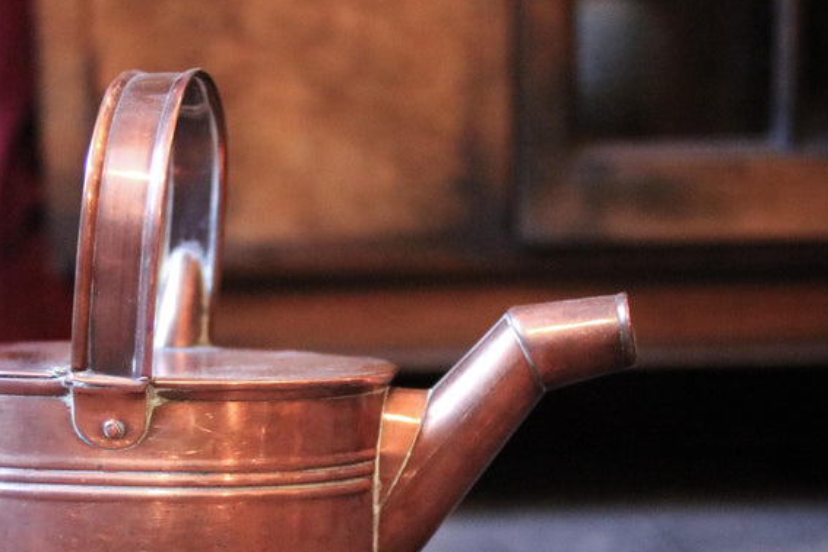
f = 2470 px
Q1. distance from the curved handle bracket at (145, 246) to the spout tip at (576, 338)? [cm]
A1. 19.1 cm.

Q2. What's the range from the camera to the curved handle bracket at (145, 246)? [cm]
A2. 96.6 cm.

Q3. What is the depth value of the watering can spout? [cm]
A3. 103.9 cm.

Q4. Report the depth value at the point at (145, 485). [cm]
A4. 99.5 cm.

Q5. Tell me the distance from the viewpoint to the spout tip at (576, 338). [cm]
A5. 102.8 cm.

